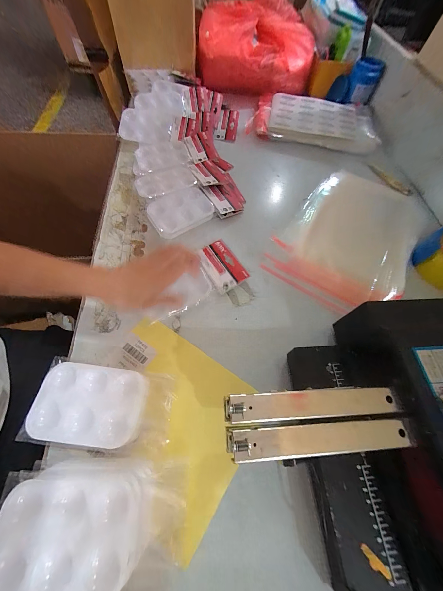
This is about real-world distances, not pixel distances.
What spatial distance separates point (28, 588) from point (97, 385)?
0.165 metres

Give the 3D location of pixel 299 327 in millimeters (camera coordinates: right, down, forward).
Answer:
(132, 53, 372)

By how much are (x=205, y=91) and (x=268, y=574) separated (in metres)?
0.932

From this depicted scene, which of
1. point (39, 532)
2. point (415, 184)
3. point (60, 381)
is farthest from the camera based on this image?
point (415, 184)

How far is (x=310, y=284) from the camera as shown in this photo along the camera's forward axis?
415mm

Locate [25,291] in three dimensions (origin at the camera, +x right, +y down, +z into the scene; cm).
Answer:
(-25.5, -0.6, 28.6)

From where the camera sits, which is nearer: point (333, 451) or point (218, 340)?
point (333, 451)

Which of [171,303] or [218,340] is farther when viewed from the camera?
[218,340]

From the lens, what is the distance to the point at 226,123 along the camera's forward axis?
610 mm

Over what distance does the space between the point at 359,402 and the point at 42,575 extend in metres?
0.331

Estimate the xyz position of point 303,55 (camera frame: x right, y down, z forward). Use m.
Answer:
(0.223, -0.657, 0.603)

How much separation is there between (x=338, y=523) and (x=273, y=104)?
903mm

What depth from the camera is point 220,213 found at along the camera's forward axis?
1.514ft

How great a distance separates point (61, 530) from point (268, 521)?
0.219 meters

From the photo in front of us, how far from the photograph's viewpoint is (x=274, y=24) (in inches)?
22.60

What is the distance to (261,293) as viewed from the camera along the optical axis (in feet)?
1.327

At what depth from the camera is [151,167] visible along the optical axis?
51.7 centimetres

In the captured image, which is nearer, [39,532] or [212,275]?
[39,532]

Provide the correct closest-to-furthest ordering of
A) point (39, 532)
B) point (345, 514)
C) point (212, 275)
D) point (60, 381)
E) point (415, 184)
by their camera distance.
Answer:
1. point (39, 532)
2. point (345, 514)
3. point (60, 381)
4. point (212, 275)
5. point (415, 184)

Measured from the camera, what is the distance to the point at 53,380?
0.279 meters

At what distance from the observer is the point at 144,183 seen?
469mm

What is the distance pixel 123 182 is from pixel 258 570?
68.3 centimetres

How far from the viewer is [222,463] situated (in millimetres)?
275
